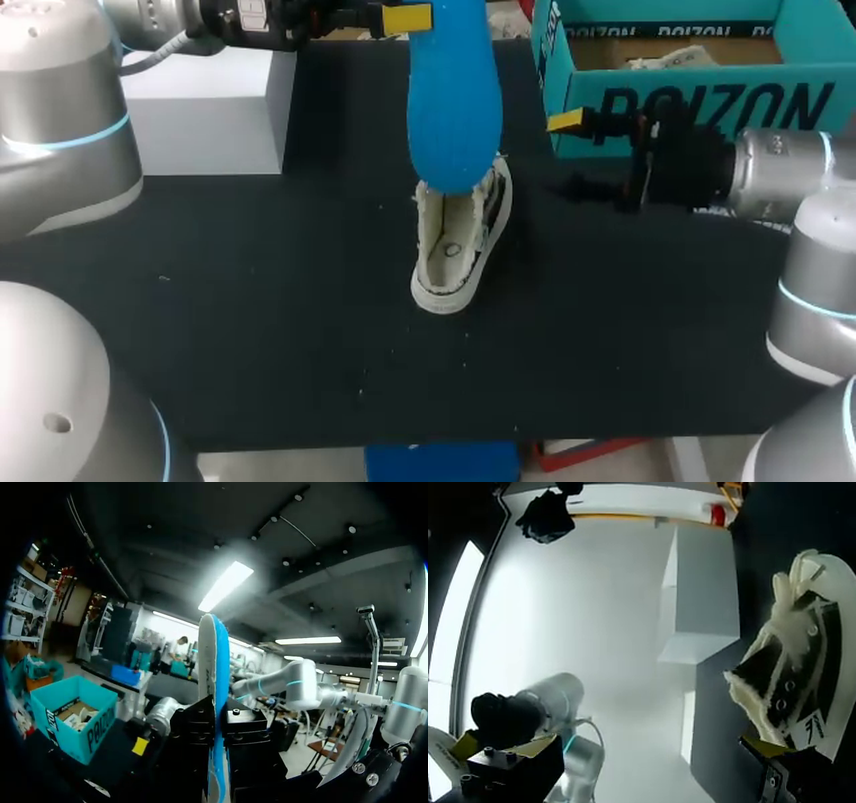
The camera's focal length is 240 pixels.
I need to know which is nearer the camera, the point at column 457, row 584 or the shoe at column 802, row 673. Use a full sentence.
Out of the point at column 457, row 584 and the shoe at column 802, row 673, closest to the camera is the shoe at column 802, row 673.
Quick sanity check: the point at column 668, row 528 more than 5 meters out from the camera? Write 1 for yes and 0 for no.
0
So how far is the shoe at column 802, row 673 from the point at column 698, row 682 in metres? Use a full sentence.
distance from the shoe at column 802, row 673 to the point at column 698, row 682 is roughly 0.614 meters
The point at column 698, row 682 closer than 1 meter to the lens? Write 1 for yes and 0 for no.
1
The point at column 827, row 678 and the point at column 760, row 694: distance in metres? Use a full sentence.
A string stretched from the point at column 827, row 678 to the point at column 760, row 694 would measure 0.065 meters.
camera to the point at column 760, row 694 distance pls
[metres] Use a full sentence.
The camera sees the point at column 760, row 694 at a depth of 0.172 meters.
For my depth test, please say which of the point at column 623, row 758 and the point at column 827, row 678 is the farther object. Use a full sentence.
Given the point at column 623, row 758 and the point at column 827, row 678, the farther one from the lens is the point at column 623, row 758.
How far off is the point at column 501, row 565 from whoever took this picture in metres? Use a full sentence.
The point at column 501, row 565 is at a depth of 1.945 meters.
